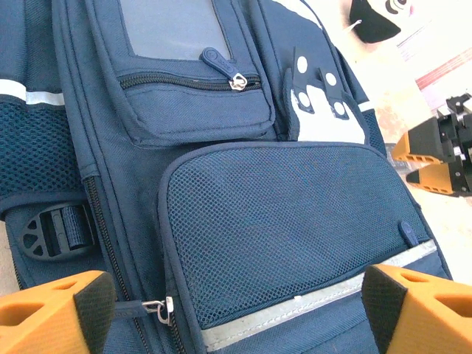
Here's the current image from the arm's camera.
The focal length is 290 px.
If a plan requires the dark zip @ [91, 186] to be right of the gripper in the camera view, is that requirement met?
No.
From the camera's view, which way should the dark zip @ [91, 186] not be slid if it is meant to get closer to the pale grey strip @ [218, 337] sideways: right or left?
Left.
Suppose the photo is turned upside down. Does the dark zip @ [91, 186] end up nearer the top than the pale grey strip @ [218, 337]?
No.
